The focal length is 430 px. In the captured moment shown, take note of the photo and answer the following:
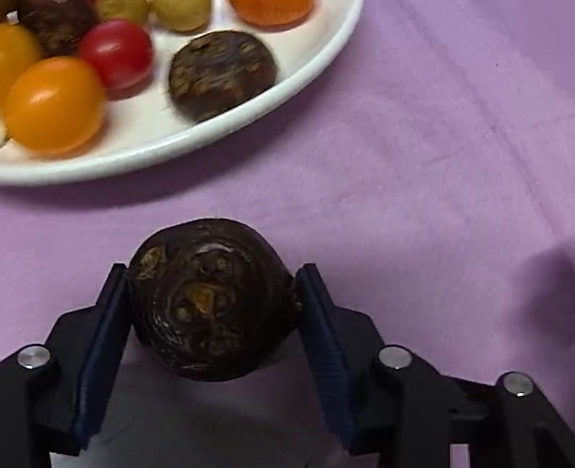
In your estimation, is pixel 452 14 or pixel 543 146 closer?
pixel 543 146

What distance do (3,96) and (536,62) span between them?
0.853 ft

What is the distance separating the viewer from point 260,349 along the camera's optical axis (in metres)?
0.105

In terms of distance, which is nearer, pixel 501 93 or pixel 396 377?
pixel 396 377

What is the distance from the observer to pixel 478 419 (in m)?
0.075

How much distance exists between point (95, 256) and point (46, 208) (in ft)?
0.095

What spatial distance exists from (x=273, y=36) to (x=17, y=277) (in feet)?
0.484

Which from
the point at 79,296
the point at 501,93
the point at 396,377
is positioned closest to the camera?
the point at 396,377

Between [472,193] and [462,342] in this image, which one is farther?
[472,193]

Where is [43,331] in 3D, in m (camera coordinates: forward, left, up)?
(0.123, 0.078, -0.035)

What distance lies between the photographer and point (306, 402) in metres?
0.125

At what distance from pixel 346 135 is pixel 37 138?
0.117m

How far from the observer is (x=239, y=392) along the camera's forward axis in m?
0.125

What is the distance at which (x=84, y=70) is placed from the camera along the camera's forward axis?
12.7cm

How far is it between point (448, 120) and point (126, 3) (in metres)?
0.149

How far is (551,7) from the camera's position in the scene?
0.221 m

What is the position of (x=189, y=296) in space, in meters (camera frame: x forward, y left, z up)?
(0.100, 0.023, -0.015)

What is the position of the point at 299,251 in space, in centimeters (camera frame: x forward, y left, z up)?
(14.6, -0.4, -0.6)

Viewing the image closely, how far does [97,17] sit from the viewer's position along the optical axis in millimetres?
148

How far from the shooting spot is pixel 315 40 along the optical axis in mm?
167

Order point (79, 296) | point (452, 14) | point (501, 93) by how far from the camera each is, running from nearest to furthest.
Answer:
point (79, 296) < point (501, 93) < point (452, 14)

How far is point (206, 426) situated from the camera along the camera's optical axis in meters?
0.119

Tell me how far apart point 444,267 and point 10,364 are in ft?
0.446
